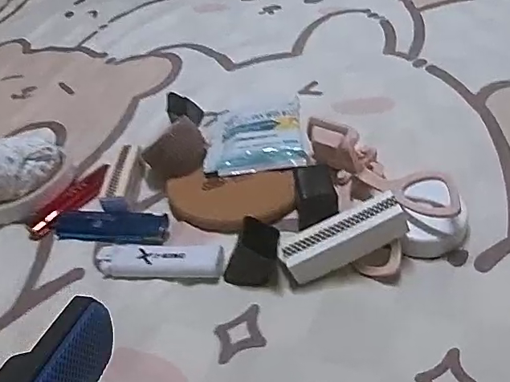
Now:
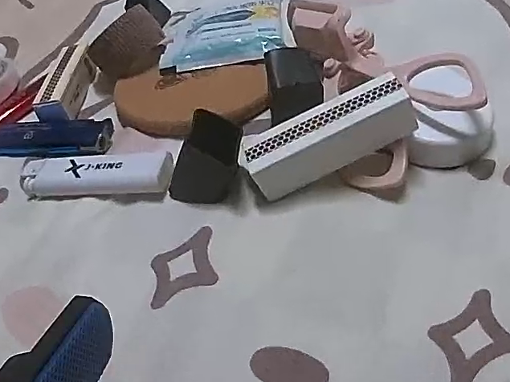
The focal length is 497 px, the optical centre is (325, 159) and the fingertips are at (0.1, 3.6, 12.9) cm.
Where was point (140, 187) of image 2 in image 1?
[201, 273]
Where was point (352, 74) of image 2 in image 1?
[360, 183]
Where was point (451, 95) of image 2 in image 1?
[435, 203]
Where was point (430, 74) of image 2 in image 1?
[420, 186]
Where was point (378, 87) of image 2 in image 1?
[380, 202]
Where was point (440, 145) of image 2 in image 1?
[426, 242]
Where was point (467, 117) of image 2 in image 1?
[447, 221]
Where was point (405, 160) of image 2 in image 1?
[400, 254]
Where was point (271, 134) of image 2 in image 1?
[302, 237]
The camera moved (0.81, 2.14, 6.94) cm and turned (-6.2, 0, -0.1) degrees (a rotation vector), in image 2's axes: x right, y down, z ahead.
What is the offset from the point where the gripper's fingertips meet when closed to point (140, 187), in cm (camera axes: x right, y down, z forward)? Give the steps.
Same point in image 1: (201, 273)
Lens distortion: small
Without the rotation = (201, 273) rotated by (6.2, 0, 0.1) degrees = (203, 217)
Disparity in x = 203 - 140 = 63 px
Pixels from centre = 203 - 325 = -122 px
Depth = (focal length * move right - pixels from centre * move ahead) / disparity = (497 * 0.81 - (-122) * 6.94) / 63 = (402.57 - (-846.68)) / 63 = 1249.25 / 63 = 19.8 cm
Right of the camera: about -7.8 cm
Down from the camera: about 1.2 cm
From the fingertips = (right, down, depth) - fingertips = (-7.8, 1.2, 19.8) - (0.1, 3.6, 12.9) = (-7.9, -2.4, 6.9) cm
Would the fingertips close on that exact spot? no
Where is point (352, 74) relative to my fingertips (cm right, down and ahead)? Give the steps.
Same point in image 1: (360, 183)
Lens distortion: small
Without the rotation = (360, 183) rotated by (6.2, 0, 0.1) degrees = (360, 129)
Disparity in y = 129 - 74 = 55 px
Pixels from centre = 129 - 159 = -30 px
Depth = (focal length * move down - pixels from centre * move ahead) / disparity = (497 * 2.14 - (-30) * 6.94) / 55 = (1063.58 - (-208.2)) / 55 = 1271.78 / 55 = 23.1 cm
Right of the camera = (x - centre x) * depth / focal length = (352 - 325) * 23.1 / 497 = 1.3 cm
Down from the camera = (y - centre y) * depth / focal length = (74 - 159) * 23.1 / 497 = -4.0 cm
From the fingertips = (right, down, depth) - fingertips = (1.3, -4.0, 23.1) - (0.1, 3.6, 12.9) = (1.2, -7.6, 10.2) cm
Would the fingertips close on that exact spot? no
